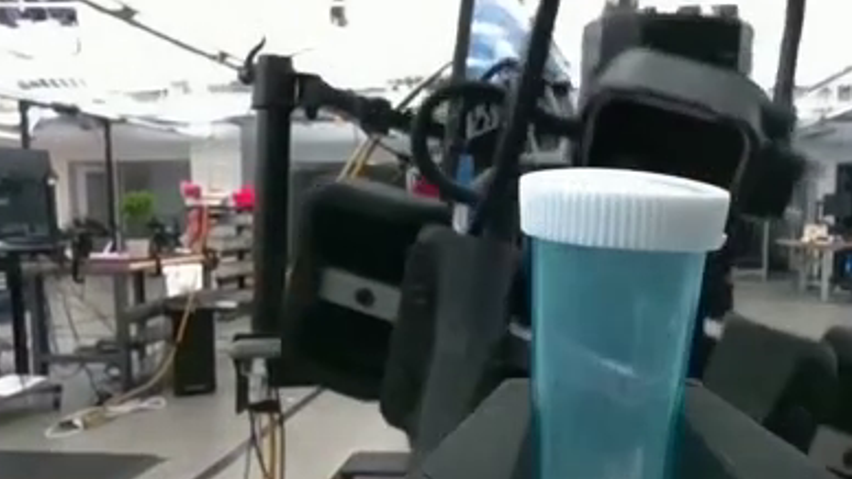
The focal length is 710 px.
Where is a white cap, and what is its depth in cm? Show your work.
Position in the image: (602, 207)
Edges: (521, 202), (724, 216)
Span in pixels = sqrt((724 - 521)^2 + (216 - 202)^2) = 203 px
True span ≈ 2.5 cm
Depth = focal length * true span / span in pixels = 710 * 2.5 / 203 = 8.7 cm
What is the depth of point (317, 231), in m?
0.21
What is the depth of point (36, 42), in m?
4.38
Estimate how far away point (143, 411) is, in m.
3.92
